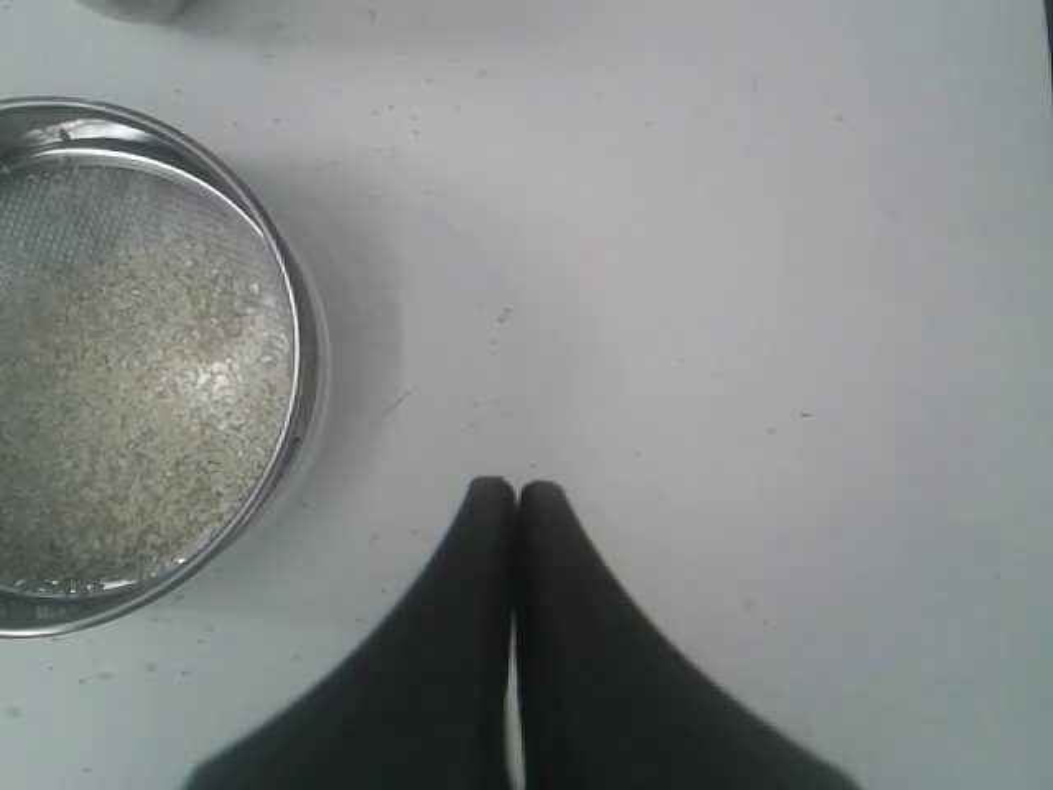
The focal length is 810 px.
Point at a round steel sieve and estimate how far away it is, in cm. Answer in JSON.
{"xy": [310, 353], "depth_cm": 36.7}
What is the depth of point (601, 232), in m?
0.388
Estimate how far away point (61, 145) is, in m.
0.390
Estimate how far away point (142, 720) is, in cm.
35.6
